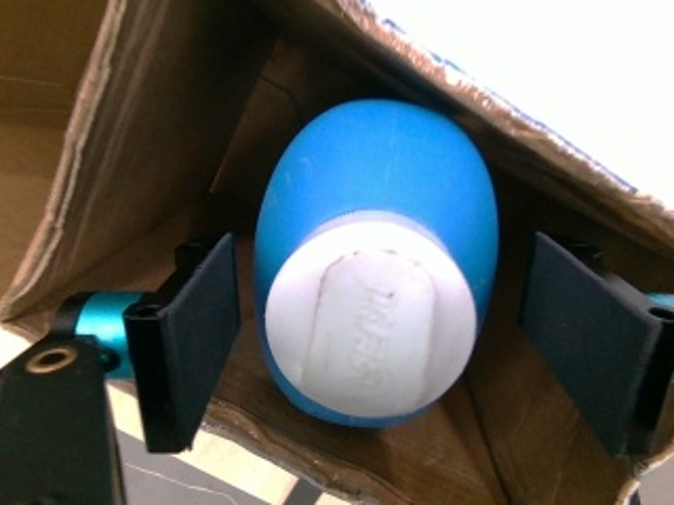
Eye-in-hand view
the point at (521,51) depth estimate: 0.229 m.
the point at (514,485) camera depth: 0.146 m.
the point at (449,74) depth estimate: 0.083 m.
